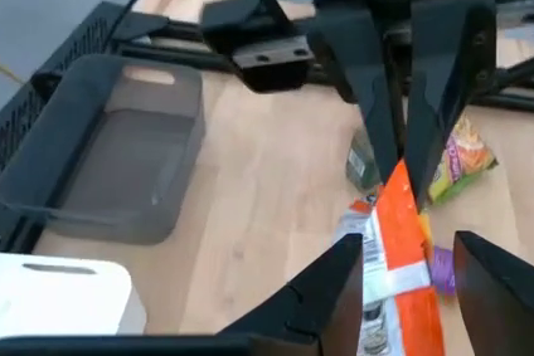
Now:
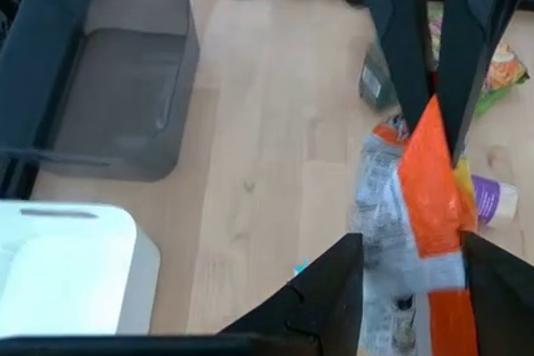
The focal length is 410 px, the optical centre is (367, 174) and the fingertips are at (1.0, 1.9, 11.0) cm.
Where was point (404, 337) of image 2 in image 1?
[375, 340]
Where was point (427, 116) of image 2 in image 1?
[397, 173]
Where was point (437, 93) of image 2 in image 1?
[404, 158]
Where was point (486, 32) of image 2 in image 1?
[439, 117]
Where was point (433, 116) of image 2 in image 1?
[402, 174]
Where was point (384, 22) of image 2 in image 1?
[367, 110]
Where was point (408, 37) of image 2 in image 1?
[385, 121]
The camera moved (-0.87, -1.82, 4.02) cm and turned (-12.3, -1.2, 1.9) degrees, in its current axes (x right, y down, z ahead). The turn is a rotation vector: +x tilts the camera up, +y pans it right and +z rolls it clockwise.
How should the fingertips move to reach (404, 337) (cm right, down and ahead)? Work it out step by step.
Match in image 1: (375, 340)
Lens distortion: small
With the camera's turn undone = (375, 340) rotated by (12.3, 1.2, -1.9) degrees = (387, 244)
Disparity in y = 244 - 337 = -93 px
Pixels from centre = 244 - 174 = 70 px
Depth = (focal length * move down - pixels from centre * move ahead) / disparity = (410 * (-1.82) - 70 * 4.02) / (-93) = (-746.2 - 281.4) / (-93) = -1027.6 / (-93) = 11.0 cm
Right of the camera = (x - centre x) * depth / focal length = (404 - 367) * 11.0 / 410 = 1.0 cm
Down from the camera = (y - centre y) * depth / focal length = (337 - 174) * 11.0 / 410 = 4.4 cm
From the fingertips = (right, down, depth) - fingertips = (1.0, 4.4, 11.0) - (1.0, 1.9, 11.0) = (0.0, 2.5, 0.0) cm
If I closed now, would that point be between the fingertips? no
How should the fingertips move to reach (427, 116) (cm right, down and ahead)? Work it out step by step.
Match in image 1: (397, 173)
Lens distortion: small
With the camera's turn undone = (397, 173) rotated by (12.3, 1.2, -1.9) degrees = (405, 82)
Disparity in y = 82 - 116 = -34 px
Pixels from centre = 82 - 174 = -92 px
Depth = (focal length * move down - pixels from centre * move ahead) / disparity = (410 * (-1.82) - (-92) * 4.02) / (-34) = (-746.2 - (-369.84)) / (-34) = -376.36 / (-34) = 11.1 cm
Right of the camera = (x - centre x) * depth / focal length = (427 - 367) * 11.1 / 410 = 1.6 cm
Down from the camera = (y - centre y) * depth / focal length = (116 - 174) * 11.1 / 410 = -1.6 cm
From the fingertips = (right, down, depth) - fingertips = (1.6, -1.6, 11.1) - (1.0, 1.9, 11.0) = (0.6, -3.5, 0.1) cm
If I closed now, would that point be between the fingertips? no
